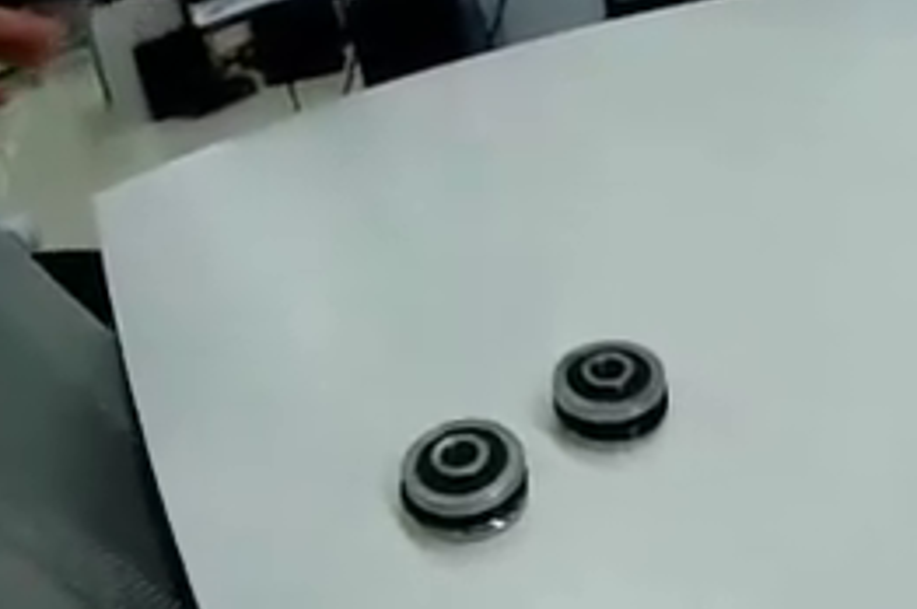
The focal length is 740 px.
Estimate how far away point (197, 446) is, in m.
0.297
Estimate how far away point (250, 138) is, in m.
0.655
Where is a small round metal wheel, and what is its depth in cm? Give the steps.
Position in the image: (463, 481)
Edge pixels: (404, 477), (526, 477)
Span in pixels = 526 - 404 = 122 px
Physical span ~ 4.1 cm
Depth = focal length * physical span / span in pixels = 740 * 4.1 / 122 = 24.9 cm
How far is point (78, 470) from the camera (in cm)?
28.2
